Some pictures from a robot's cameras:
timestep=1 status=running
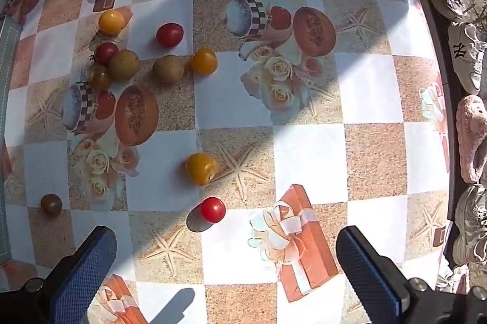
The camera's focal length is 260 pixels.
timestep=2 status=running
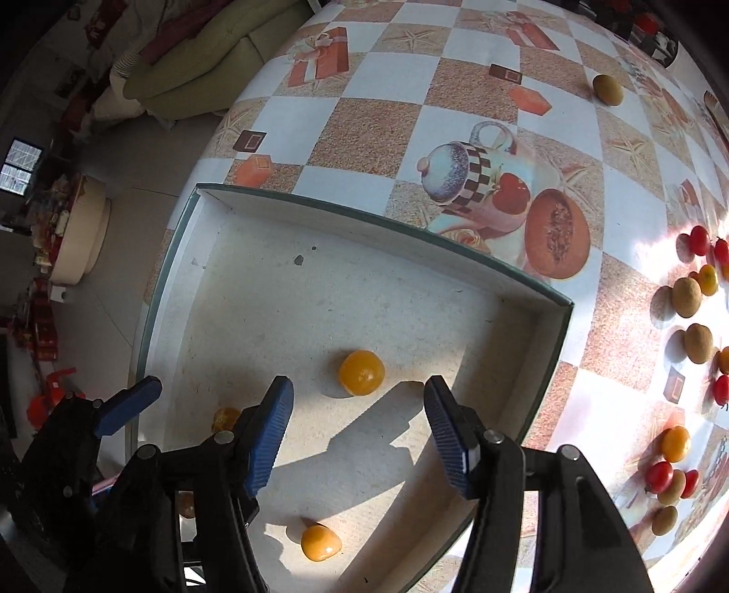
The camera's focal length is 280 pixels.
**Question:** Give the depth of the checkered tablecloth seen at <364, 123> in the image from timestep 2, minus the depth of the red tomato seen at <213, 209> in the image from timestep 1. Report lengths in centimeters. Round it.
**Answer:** -4 cm.

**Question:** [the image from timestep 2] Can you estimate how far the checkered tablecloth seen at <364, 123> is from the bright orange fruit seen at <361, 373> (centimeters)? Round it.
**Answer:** About 15 cm.

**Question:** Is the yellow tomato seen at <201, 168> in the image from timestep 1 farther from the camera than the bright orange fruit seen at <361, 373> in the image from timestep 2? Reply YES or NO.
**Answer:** YES.

